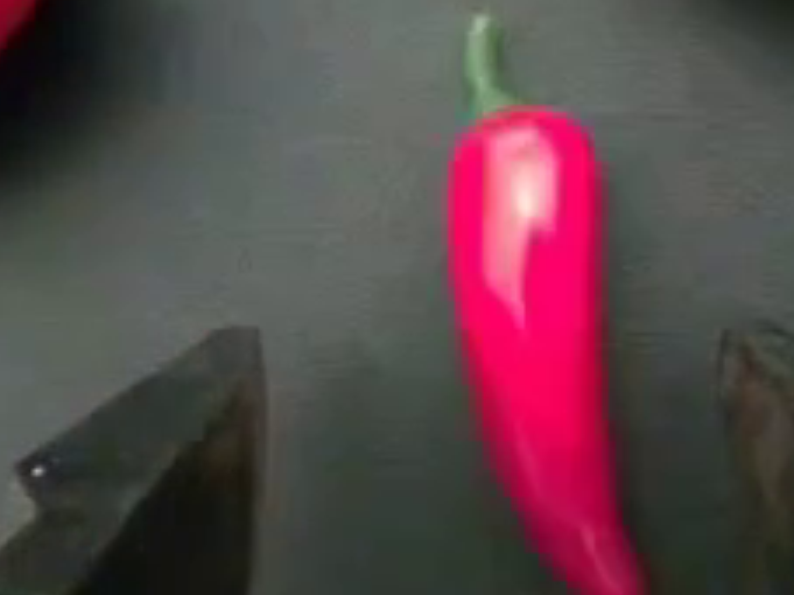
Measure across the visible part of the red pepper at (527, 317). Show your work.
Real size ≈ 1.4 cm
Edges: (463, 325), (599, 310)
Size in the image = √((599 − 463)² + (325 − 310)²) = 137 px
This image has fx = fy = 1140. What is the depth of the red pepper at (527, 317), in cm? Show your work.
Depth = focal length × real size / size in the image = 1140 × 1.4 / 137 = 11.6 cm
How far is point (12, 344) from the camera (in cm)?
13.7
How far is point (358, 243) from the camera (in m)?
0.132
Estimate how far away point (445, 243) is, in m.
0.130
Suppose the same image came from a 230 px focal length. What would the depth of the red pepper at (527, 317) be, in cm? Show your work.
Depth = focal length × real size / size in the image = 230 × 1.4 / 137 = 2.4 cm
